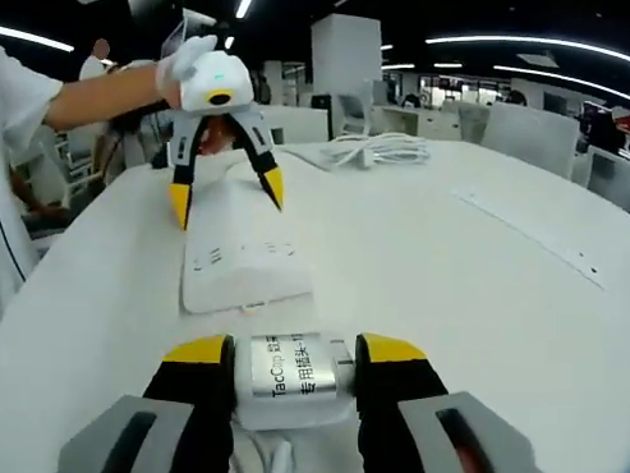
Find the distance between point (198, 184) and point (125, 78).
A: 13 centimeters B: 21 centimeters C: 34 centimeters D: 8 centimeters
B: 21 centimeters
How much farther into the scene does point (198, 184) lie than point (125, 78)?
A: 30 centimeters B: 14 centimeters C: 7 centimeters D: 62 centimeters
B: 14 centimeters
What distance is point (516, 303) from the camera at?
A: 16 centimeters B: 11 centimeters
A: 16 centimeters
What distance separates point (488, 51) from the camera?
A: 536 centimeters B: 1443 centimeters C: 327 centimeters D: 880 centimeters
C: 327 centimeters
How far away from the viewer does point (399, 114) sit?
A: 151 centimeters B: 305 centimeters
B: 305 centimeters
